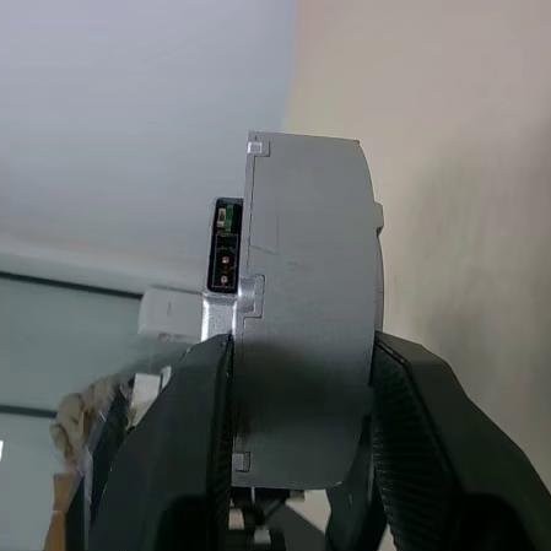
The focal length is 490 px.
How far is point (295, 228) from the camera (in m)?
0.10
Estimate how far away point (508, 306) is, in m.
0.22
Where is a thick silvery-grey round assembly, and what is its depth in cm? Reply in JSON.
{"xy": [311, 319], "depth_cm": 9.0}
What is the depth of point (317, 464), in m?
0.10
